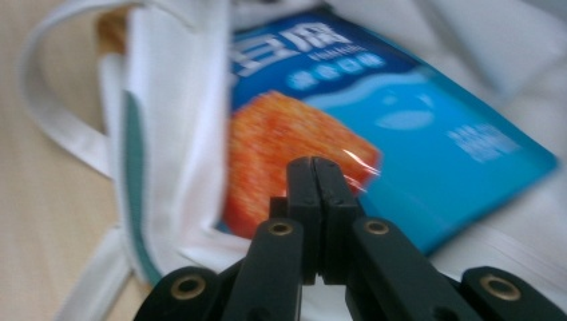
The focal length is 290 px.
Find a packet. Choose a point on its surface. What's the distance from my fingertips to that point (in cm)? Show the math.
Where the fingertips would meet: at (306, 177), depth: about 11.2 cm
Packet: at (445, 161), depth: about 12.1 cm
Ahead = object depth - fingertip depth = 12.1 - 11.2 = 0.9 cm
Right of the fingertips: about 5.9 cm
Down from the fingertips: about -0.6 cm
Distance = sqrt(ahead^2 + right^2 + down^2) = sqrt(0.9^2 + 5.9^2 + (-0.6)^2) = 6.0 cm
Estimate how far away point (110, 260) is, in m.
0.181
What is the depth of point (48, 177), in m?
0.208
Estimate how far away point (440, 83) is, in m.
0.163
